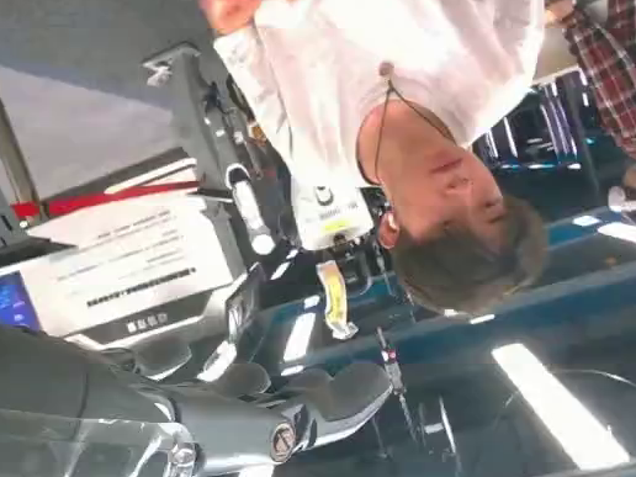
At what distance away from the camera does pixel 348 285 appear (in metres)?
2.228

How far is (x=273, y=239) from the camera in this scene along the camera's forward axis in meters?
2.143

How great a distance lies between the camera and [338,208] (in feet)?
6.817

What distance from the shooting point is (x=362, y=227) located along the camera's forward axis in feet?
7.135
